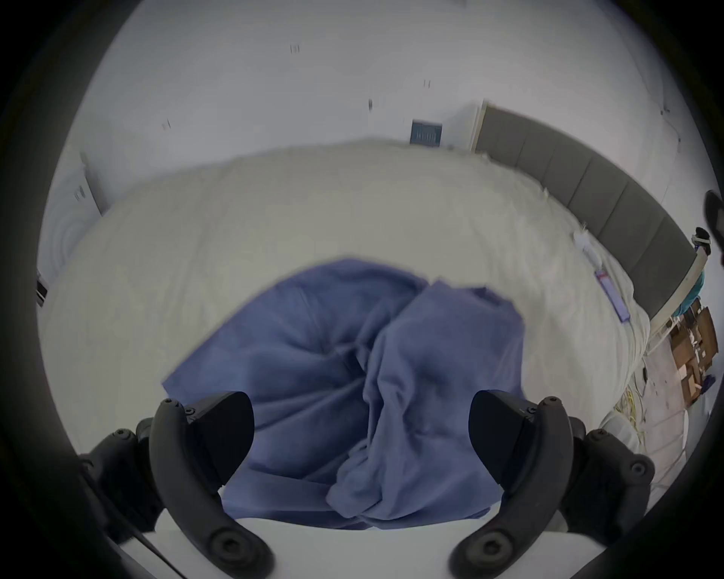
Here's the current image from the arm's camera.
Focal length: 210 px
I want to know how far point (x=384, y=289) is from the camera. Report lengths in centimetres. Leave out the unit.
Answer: 25.1
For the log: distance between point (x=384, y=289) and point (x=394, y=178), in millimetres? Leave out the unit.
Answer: 370
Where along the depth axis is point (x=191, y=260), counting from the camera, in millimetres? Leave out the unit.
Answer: 272
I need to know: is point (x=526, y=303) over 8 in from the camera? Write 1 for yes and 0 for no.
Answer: 1
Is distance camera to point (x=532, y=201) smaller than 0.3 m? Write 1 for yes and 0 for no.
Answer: 0
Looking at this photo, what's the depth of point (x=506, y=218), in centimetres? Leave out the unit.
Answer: 41.2
